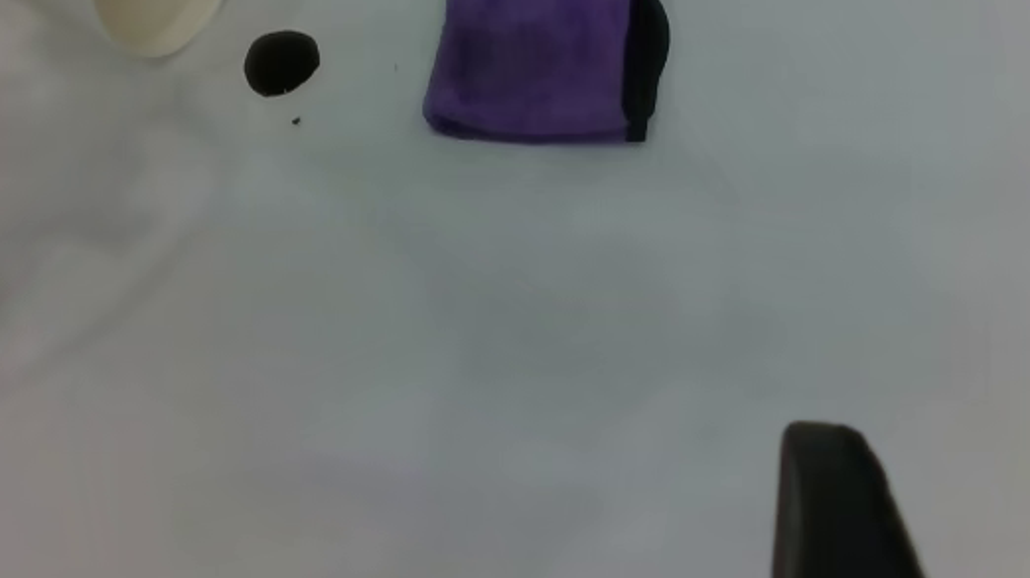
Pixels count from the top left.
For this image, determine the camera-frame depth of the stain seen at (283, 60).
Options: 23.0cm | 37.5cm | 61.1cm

61.1cm

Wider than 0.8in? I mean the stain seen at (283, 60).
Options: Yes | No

Yes

